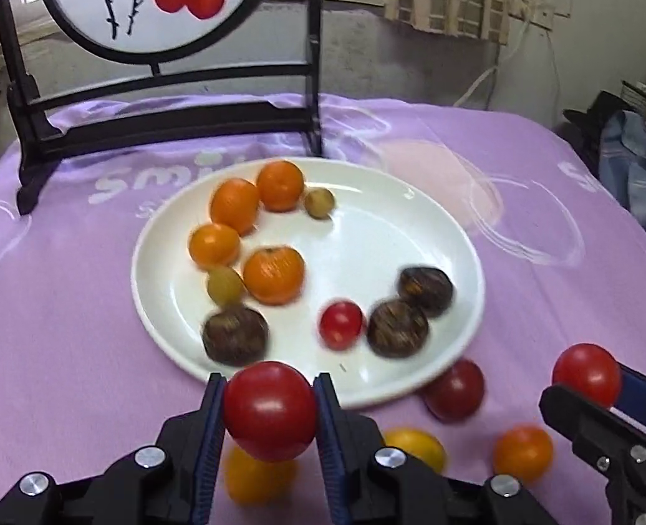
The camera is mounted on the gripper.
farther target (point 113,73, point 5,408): Point 113,73.
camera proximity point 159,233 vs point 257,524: Point 257,524.
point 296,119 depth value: 42cm.
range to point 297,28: 88cm.
